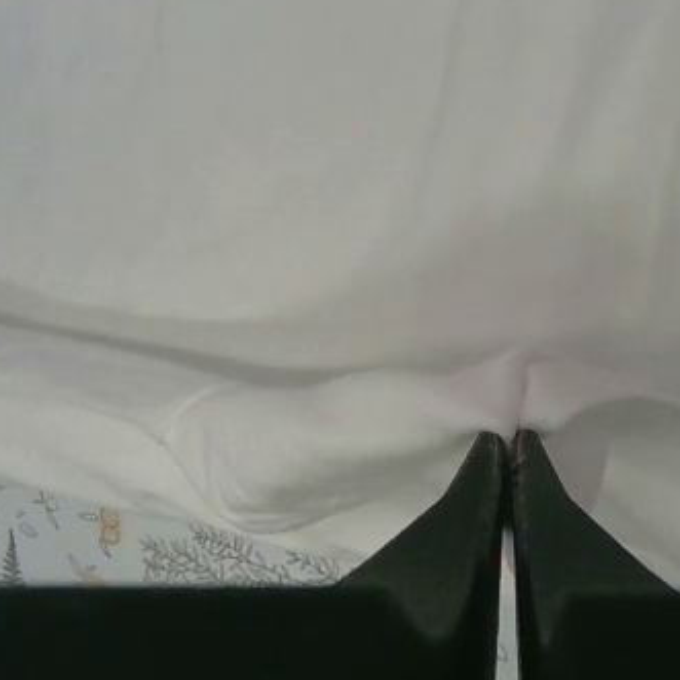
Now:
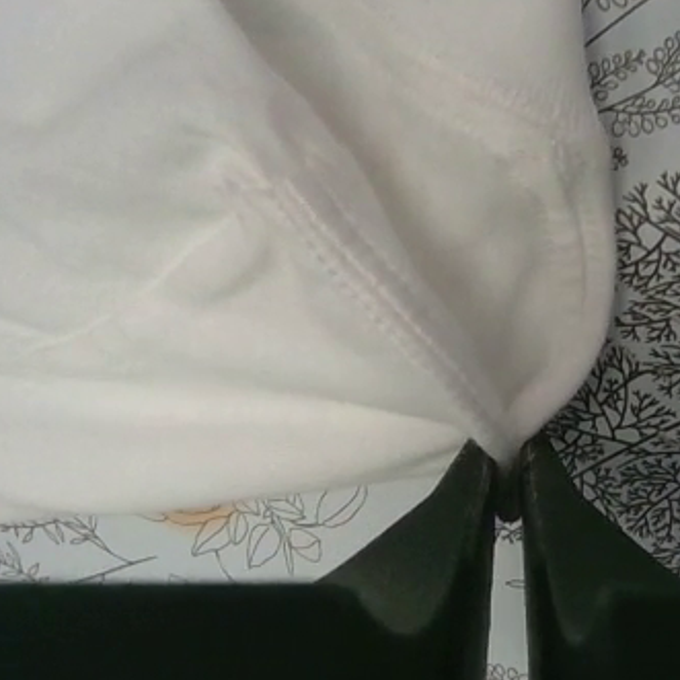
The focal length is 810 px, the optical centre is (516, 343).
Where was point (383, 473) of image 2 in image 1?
out of view
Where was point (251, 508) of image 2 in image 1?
hidden
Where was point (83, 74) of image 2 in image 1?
[671, 355]
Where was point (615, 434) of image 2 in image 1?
out of view
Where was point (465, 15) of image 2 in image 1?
out of view
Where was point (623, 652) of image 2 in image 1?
on the gripper
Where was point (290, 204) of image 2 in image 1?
out of view
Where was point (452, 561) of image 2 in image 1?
on the gripper
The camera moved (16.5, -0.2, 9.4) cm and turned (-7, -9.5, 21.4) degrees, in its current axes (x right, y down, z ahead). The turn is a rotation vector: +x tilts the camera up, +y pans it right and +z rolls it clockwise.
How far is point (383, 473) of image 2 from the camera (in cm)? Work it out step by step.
Same point in image 1: out of view, so can't triangulate
Depth by eye ≈ 16.9 cm
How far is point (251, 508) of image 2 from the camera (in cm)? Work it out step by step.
Same point in image 1: hidden, so can't triangulate
Depth by eye ≈ 19.2 cm
